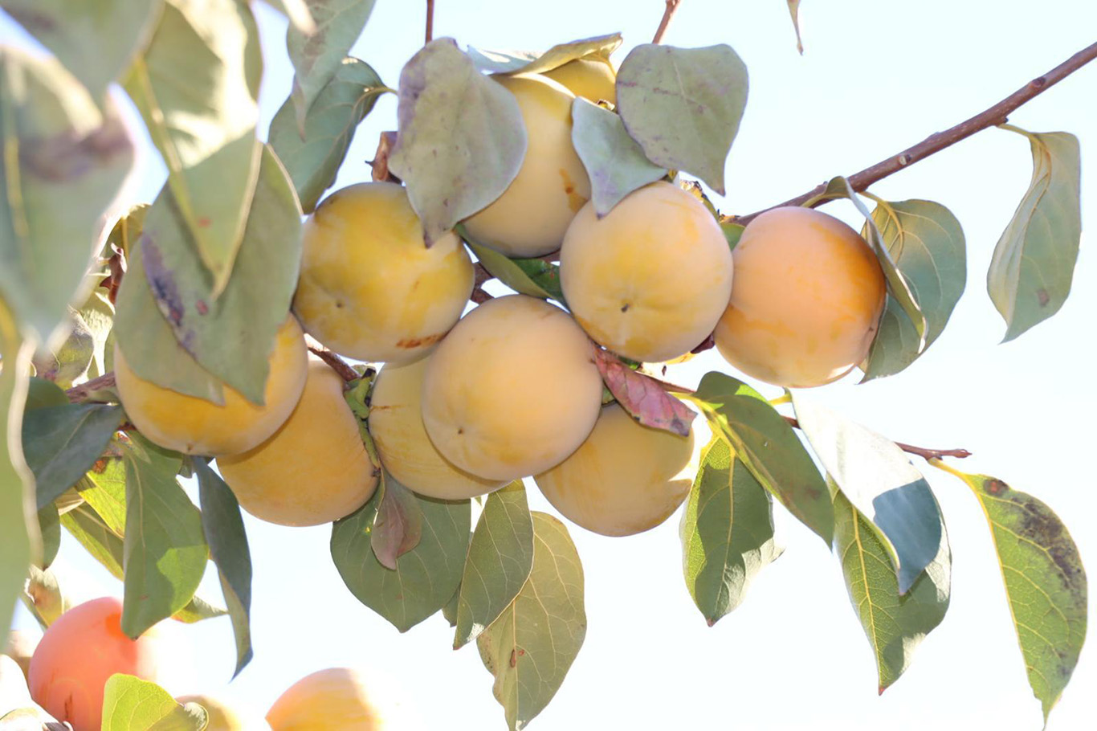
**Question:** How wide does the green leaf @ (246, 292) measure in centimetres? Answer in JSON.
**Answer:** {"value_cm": 5.3}

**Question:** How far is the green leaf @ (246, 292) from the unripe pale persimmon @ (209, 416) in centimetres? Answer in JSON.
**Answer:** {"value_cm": 9.0}

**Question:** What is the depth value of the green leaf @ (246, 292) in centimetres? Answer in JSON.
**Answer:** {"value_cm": 59.1}

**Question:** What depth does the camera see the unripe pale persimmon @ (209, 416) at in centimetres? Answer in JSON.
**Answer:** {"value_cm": 66.6}

